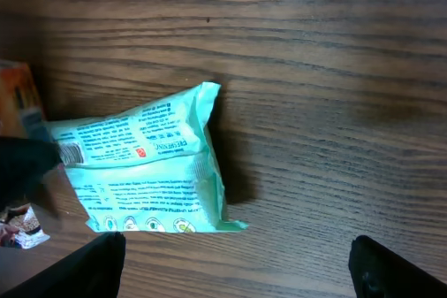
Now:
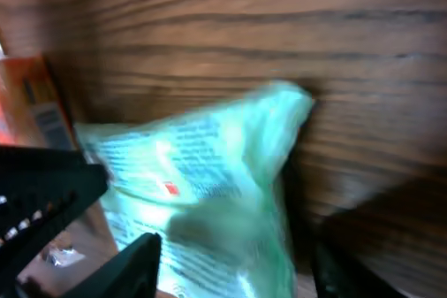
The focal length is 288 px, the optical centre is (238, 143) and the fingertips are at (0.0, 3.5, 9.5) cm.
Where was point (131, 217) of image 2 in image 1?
[105, 183]
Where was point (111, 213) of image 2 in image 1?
[83, 189]
